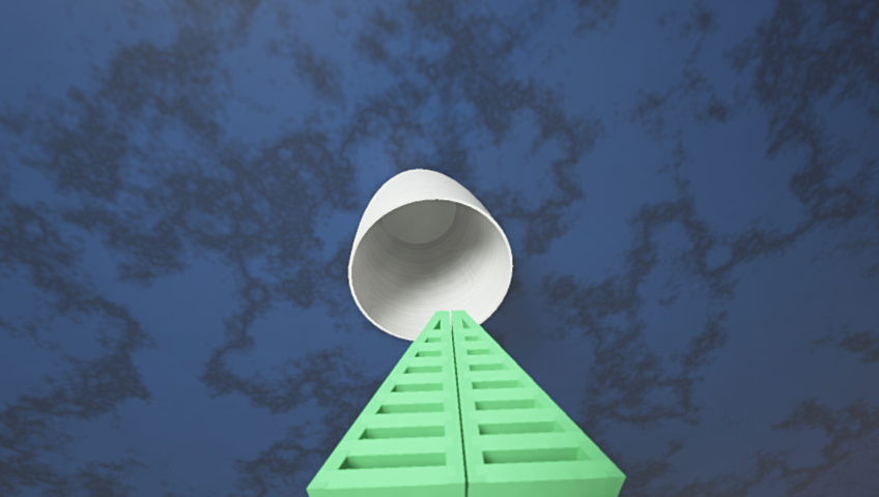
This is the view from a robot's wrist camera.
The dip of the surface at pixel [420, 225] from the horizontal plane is 0°.
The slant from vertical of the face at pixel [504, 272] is 1°.
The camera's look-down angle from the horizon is 64°.
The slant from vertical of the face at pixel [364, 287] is 1°.
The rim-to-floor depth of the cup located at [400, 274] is 9.4 centimeters.
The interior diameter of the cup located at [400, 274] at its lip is 7.2 centimeters.
